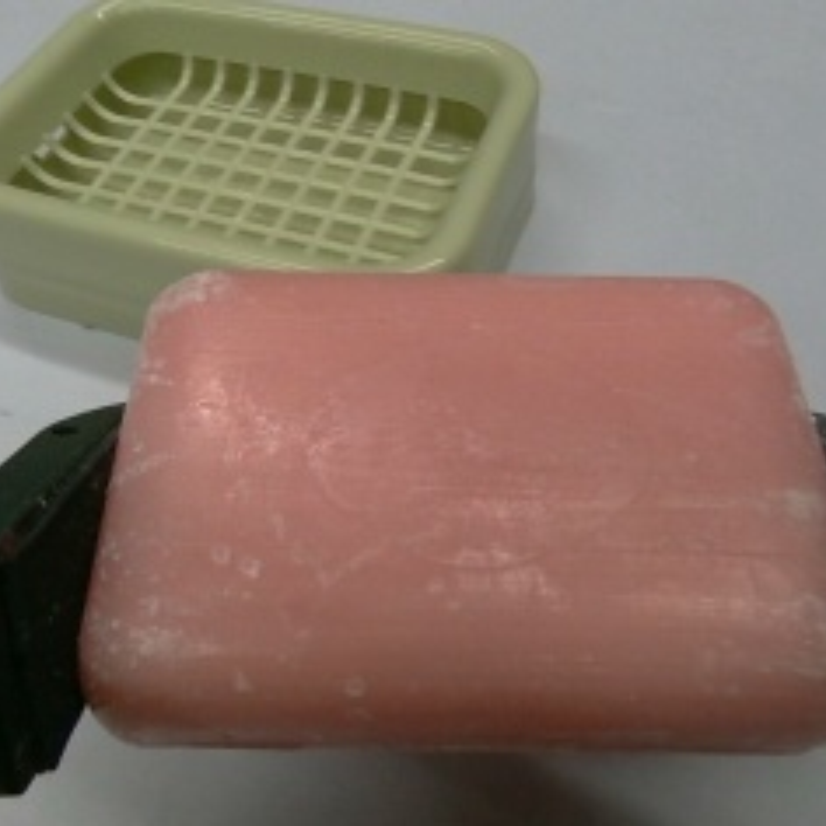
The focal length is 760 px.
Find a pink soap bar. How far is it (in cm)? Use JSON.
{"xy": [477, 533], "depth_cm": 6.9}
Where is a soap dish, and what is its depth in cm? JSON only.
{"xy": [215, 134], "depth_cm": 18.7}
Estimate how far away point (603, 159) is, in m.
0.20
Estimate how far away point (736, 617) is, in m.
0.07
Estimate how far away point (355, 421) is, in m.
0.07
